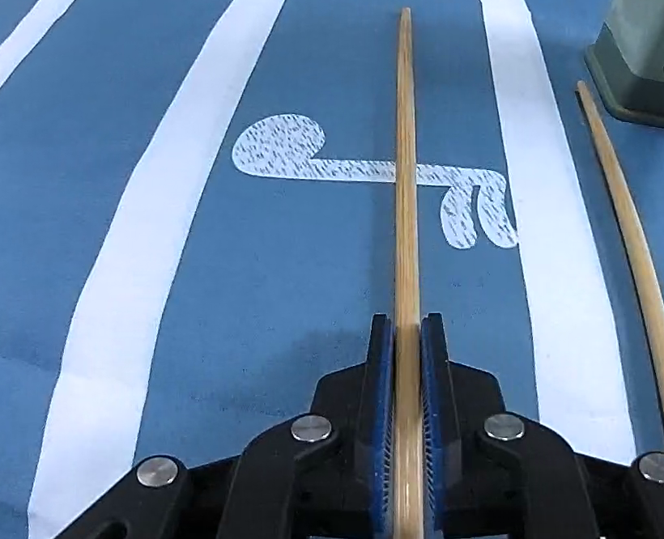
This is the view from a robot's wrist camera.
Question: Checking: how far is point (655, 120) from point (520, 359)?
A: 14.0 cm
B: 9.6 cm
C: 20.5 cm
D: 30.0 cm
Answer: A

Question: Distance from camera to the blue striped tablecloth at pixel (85, 247): does it exceed 8 cm?
A: Yes
B: No
Answer: A

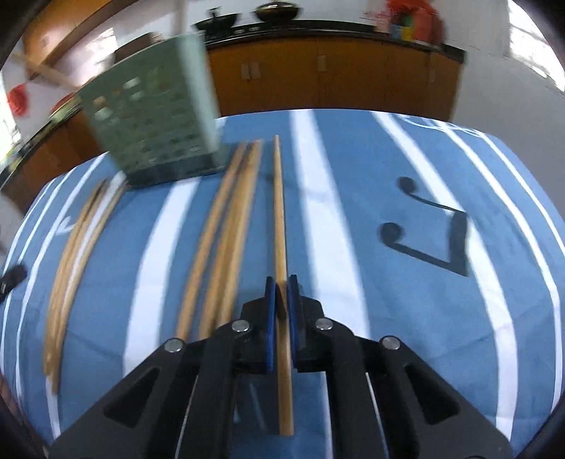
Question: Checking: how far is the green holder at pixel (155, 131) from point (369, 238)?
A: 9.7 cm
B: 44.6 cm
C: 20.8 cm
D: 4.5 cm
Answer: C

Question: Distance from camera to the green holder at pixel (155, 131): does it exceed 28 cm?
A: Yes
B: No
Answer: B

